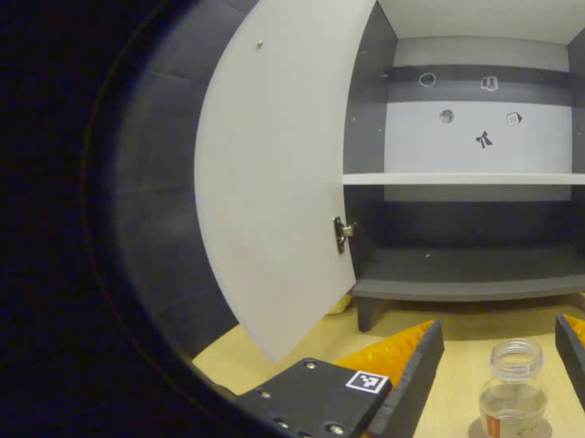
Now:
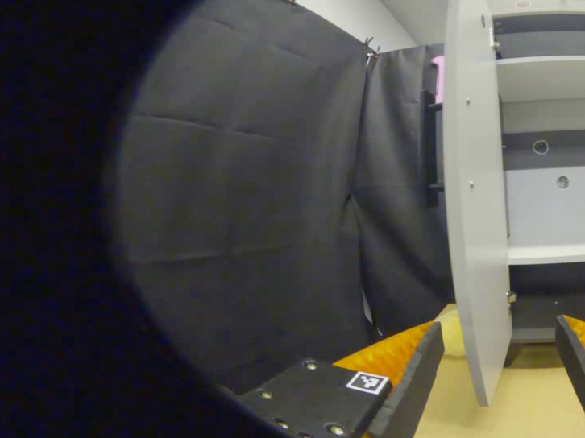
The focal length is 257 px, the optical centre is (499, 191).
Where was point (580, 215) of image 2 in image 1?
[463, 152]
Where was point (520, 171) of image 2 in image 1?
[401, 103]
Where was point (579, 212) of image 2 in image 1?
[462, 149]
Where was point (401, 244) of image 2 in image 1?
hidden
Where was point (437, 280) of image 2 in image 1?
hidden
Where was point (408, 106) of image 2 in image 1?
hidden
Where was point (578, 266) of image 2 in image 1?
[458, 214]
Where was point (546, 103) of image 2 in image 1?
[443, 40]
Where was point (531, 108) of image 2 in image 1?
[427, 43]
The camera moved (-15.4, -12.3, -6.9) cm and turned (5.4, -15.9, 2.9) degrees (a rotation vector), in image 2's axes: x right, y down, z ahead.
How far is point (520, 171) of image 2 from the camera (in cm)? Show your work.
Same point in image 1: (401, 103)
Lens distortion: too large to triangulate
Depth ≈ 77.2 cm
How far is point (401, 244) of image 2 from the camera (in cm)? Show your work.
Same point in image 1: hidden, so can't triangulate
Depth ≈ 96.0 cm
